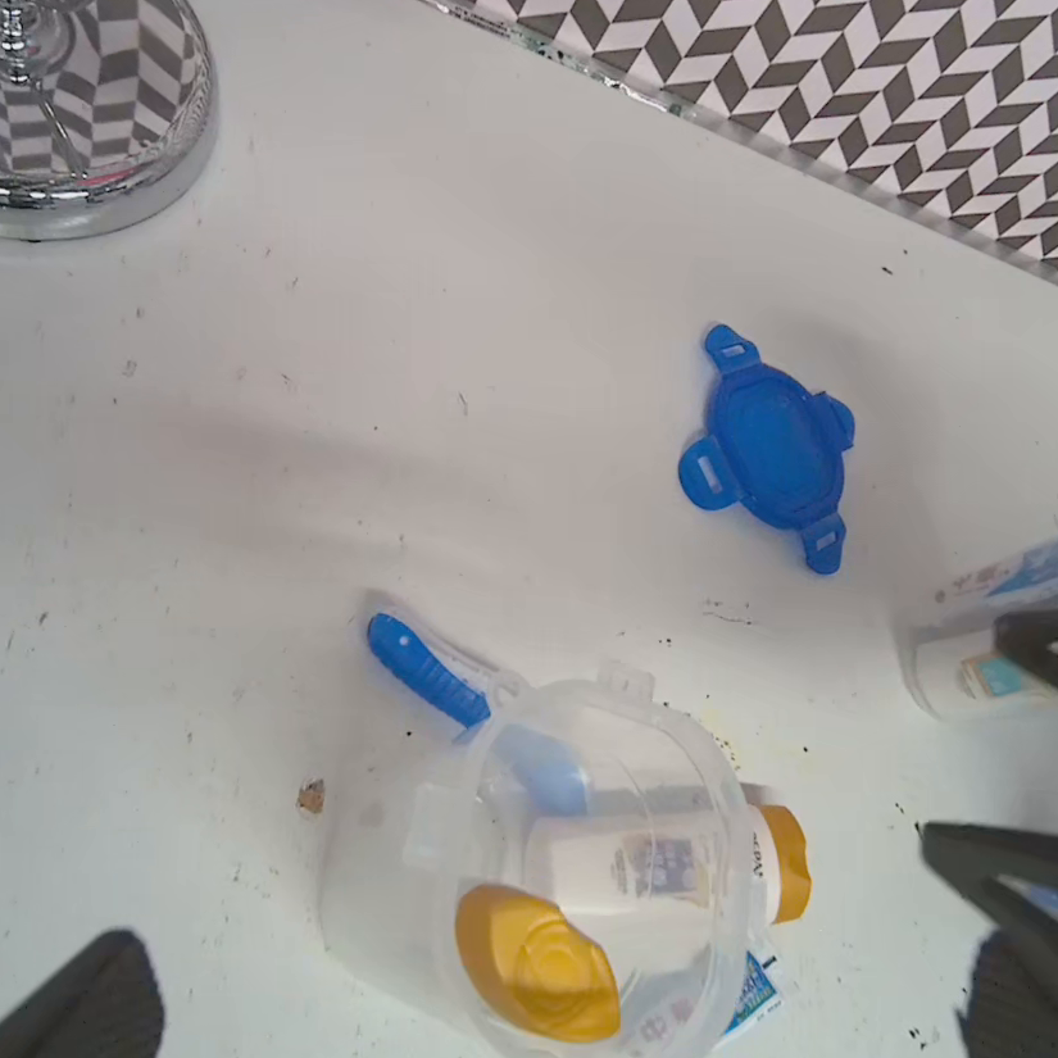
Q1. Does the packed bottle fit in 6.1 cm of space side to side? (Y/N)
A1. Y

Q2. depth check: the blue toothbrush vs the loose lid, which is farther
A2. The loose lid lies farther out.

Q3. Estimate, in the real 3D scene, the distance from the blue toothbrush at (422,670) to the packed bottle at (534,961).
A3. They're about 14.5 cm apart.

